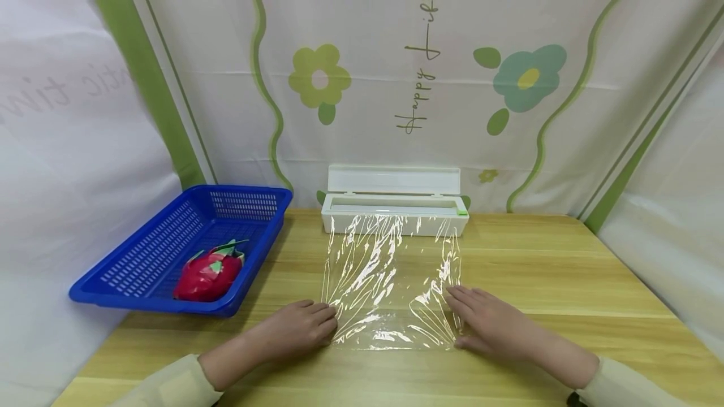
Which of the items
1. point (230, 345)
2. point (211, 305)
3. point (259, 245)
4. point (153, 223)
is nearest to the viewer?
point (230, 345)

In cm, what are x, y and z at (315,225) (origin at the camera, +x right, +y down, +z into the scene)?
(-12.3, 6.2, 68.0)

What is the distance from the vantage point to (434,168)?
26.40 inches

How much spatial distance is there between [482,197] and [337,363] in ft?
1.84

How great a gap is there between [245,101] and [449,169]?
0.51 m

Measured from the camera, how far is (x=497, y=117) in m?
0.57

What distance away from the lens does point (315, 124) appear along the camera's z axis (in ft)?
2.00

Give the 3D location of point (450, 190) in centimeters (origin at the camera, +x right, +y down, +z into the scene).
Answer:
(22.2, -3.8, 66.5)

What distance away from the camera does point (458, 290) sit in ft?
1.54

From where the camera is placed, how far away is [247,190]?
0.66 meters

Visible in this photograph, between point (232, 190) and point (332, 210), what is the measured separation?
266 mm

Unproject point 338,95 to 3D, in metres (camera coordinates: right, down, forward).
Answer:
(-0.052, -0.257, 0.563)

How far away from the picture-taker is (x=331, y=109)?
58.3 centimetres

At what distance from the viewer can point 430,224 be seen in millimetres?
591

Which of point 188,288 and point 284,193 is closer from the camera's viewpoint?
point 188,288

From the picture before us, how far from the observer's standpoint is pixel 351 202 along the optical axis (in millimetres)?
673

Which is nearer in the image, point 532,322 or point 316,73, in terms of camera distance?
point 532,322

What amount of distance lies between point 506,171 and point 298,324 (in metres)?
0.61

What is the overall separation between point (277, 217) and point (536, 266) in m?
0.58

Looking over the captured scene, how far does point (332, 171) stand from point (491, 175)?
41.0 centimetres

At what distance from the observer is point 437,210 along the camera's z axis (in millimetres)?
651

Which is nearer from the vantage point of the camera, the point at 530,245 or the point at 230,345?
the point at 230,345

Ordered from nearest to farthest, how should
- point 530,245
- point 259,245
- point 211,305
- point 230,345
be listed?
point 230,345 < point 211,305 < point 259,245 < point 530,245
